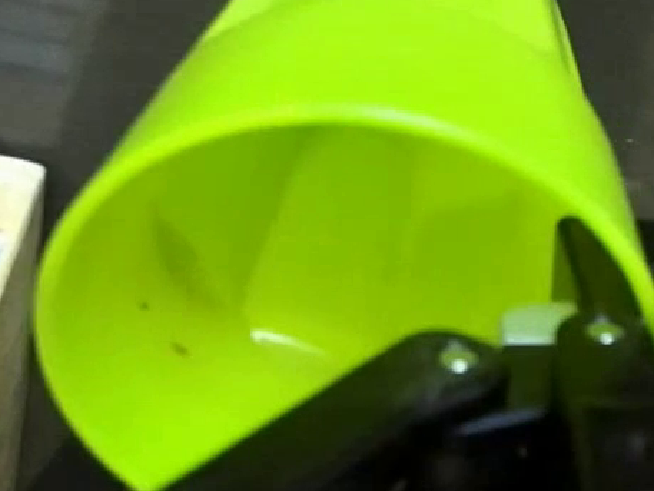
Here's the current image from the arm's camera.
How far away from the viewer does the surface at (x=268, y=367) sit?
Roughly 18.8cm
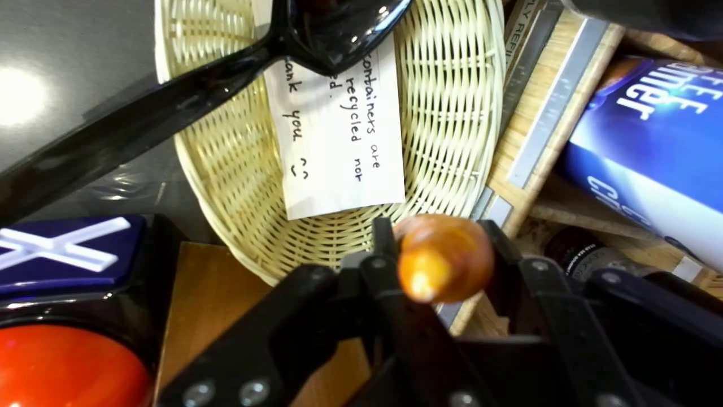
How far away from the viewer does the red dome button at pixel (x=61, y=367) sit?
Roughly 18.4cm
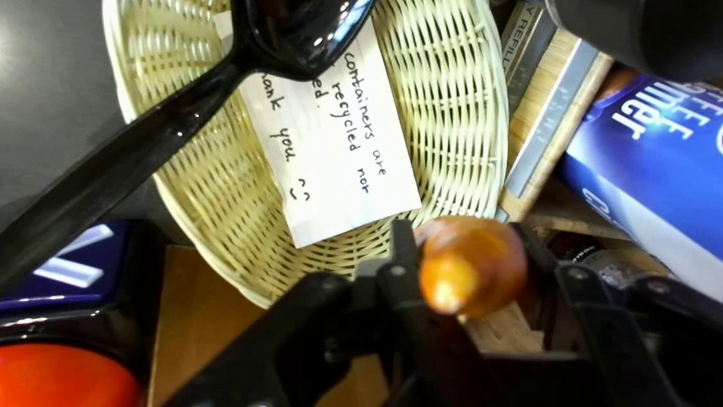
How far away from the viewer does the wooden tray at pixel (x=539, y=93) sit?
Roughly 24.4cm
